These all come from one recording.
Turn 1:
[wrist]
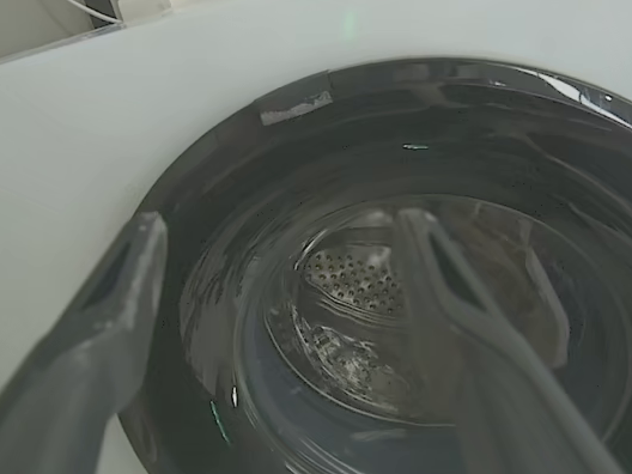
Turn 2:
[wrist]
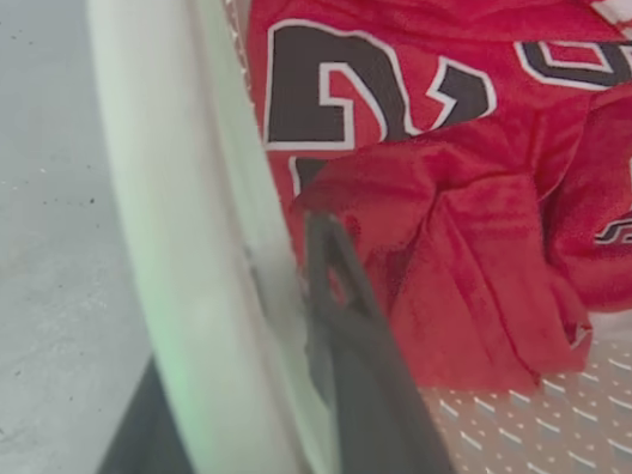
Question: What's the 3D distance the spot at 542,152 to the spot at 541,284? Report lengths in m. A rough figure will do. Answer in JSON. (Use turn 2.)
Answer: {"answer_m": 0.05}

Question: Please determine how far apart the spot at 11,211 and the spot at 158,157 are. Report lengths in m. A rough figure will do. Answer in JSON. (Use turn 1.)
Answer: {"answer_m": 0.15}

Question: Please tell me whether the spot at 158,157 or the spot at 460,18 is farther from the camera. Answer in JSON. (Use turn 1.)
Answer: {"answer": "spot at 158,157"}

